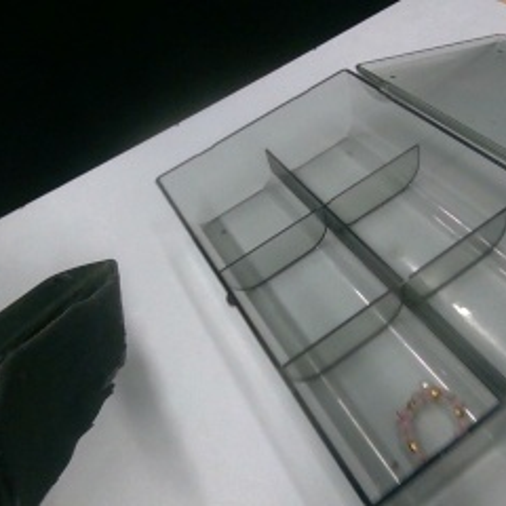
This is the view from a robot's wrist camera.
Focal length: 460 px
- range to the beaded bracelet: 180 mm
